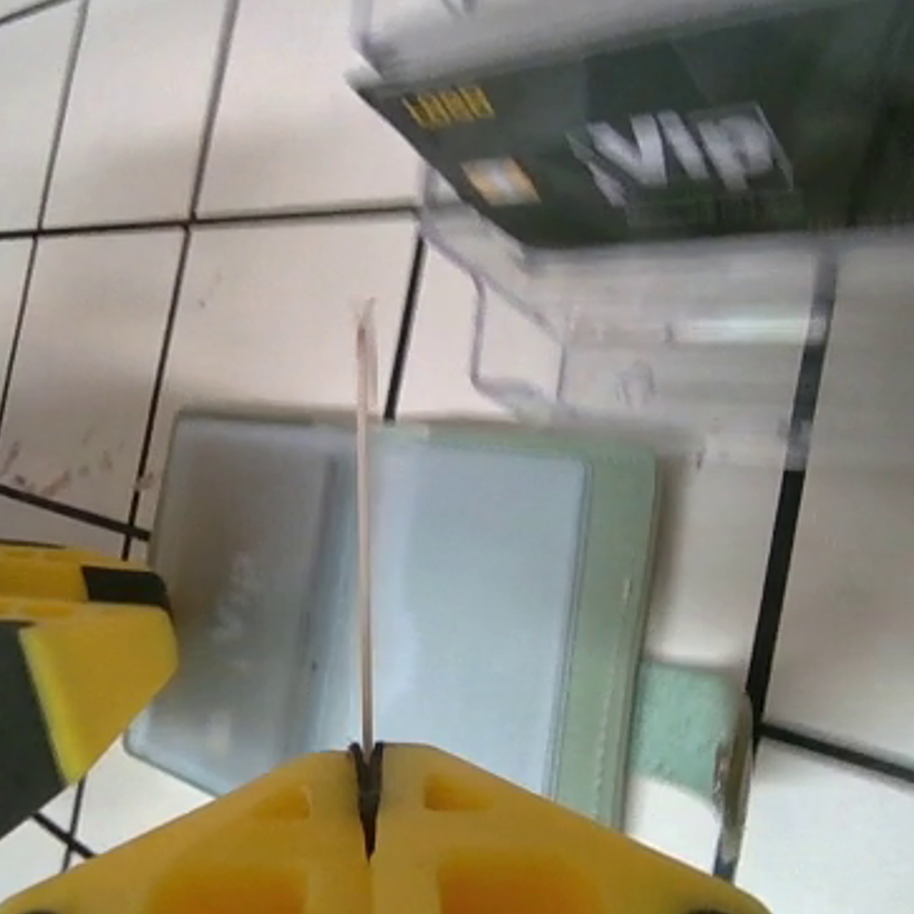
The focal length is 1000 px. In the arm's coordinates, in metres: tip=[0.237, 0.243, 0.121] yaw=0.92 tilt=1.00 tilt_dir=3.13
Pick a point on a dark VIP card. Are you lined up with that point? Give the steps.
Dark VIP card: at (681, 154)
Going straight down, the gripper lands at: (802, 761)
Error right in the picture ~ 0.015 m, after correcting for the viewing angle (in raw pixels, the point is left of the landing spot)
Error up in the picture ~ 0.087 m
Picture right, in the arm's axes = (cos(yaw), sin(yaw)) = (cos(0.92), sin(0.92)) = (0.606, 0.796)
Picture up, in the arm's axes = (-sin(yaw), cos(yaw)) = (-0.796, 0.606)
Move = error right * picture right + error up * picture up = 0.015 * (0.606, 0.796) + 0.087 * (-0.796, 0.606) = (-0.060, 0.065) m
Target = tip + move = (0.237, 0.243) + (-0.060, 0.065) = (0.177, 0.308) m
Distance to move = sqrt((-0.060)**2 + 0.065**2) = 0.088 m
Lined up (within 0.02 m)? 0.088 >= 0.02, so no
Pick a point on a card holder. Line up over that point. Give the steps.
Card holder: at (477, 582)
Going straight down, the gripper lands at: (802, 761)
Error right in the picture ~ -0.060 m
Error up in the picture ~ 0.037 m
Picture right, in the arm's axes = (cos(yaw), sin(yaw)) = (cos(0.92), sin(0.92)) = (0.606, 0.796)
Picture up, in the arm's axes = (-sin(yaw), cos(yaw)) = (-0.796, 0.606)
Move = error right * picture right + error up * picture up = -0.060 * (0.606, 0.796) + 0.037 * (-0.796, 0.606) = (-0.066, -0.025) m
Target = tip + move = (0.237, 0.243) + (-0.066, -0.025) = (0.171, 0.218) m
Distance to move = sqrt((-0.066)**2 + (-0.025)**2) = 0.071 m
Lined up to begin with (within 0.02 m)? 0.071 >= 0.02, so no
